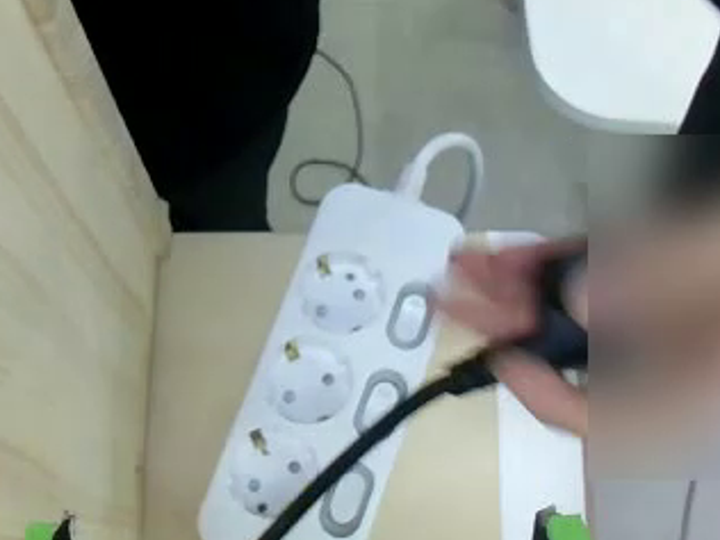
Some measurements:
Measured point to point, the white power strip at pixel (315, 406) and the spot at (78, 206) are 5.2 inches apart.
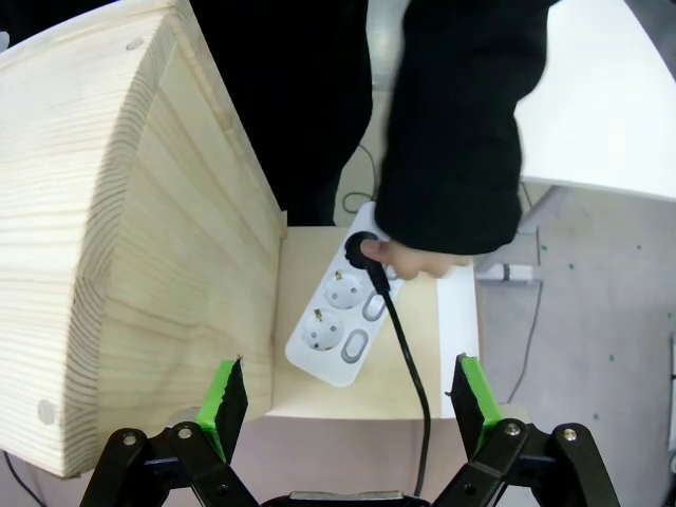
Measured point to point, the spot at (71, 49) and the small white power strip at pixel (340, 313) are 11.3 inches apart.
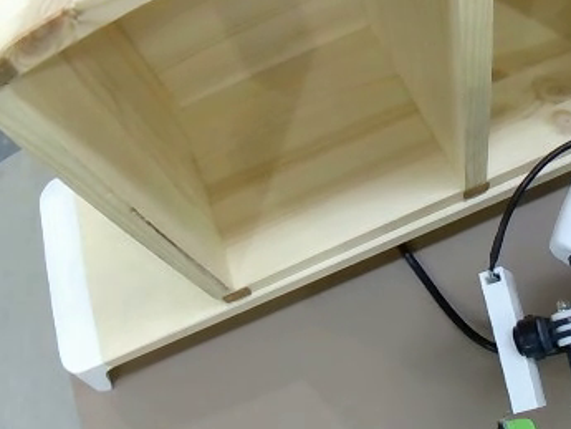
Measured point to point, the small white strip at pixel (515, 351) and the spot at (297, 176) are 9.1 inches apart.
